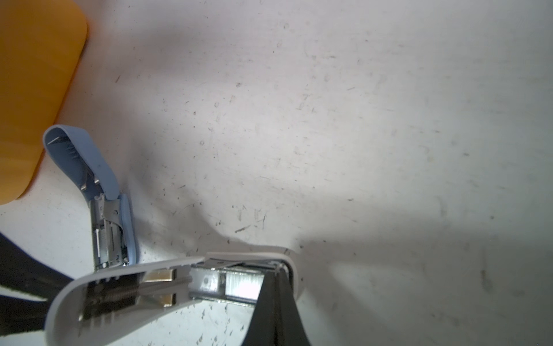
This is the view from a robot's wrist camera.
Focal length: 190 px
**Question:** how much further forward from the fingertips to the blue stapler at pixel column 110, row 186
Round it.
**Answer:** 0.07 meters.

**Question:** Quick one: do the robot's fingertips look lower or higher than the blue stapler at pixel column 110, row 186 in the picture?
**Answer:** Lower.

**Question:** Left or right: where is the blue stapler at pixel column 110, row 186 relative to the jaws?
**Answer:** Left.

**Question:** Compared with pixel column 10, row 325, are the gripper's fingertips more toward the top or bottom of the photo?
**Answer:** Top.

